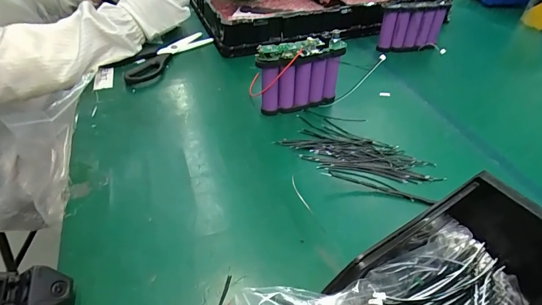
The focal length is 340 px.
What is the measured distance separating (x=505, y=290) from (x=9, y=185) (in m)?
0.751

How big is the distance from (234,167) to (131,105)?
0.199 metres

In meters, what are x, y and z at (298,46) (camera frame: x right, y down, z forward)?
(0.033, -0.126, 0.403)

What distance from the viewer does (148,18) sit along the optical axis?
59.9cm

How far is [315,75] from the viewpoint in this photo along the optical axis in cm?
43.9

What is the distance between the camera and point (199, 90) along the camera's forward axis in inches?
20.18

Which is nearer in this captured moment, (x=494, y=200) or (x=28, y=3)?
(x=494, y=200)

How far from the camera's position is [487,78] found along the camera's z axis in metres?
0.580

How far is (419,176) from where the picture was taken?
371 millimetres

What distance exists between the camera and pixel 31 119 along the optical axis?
1.440 feet

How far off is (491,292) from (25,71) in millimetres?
585

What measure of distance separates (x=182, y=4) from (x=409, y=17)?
393 millimetres

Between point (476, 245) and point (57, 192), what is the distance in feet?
1.901

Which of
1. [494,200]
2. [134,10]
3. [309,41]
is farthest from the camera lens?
[134,10]

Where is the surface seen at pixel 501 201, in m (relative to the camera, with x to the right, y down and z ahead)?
(0.205, 0.044, 0.301)

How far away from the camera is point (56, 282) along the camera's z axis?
9.73 inches

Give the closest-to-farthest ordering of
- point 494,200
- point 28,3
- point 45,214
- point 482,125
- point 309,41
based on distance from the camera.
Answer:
point 494,200, point 309,41, point 482,125, point 45,214, point 28,3

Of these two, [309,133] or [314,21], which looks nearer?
[309,133]

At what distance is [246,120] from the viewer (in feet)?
1.494

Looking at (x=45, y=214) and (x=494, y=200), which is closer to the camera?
(x=494, y=200)

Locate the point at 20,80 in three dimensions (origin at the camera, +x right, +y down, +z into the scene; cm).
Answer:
(-34.5, -9.9, 46.4)

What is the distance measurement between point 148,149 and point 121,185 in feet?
0.196

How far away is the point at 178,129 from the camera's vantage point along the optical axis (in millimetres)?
430
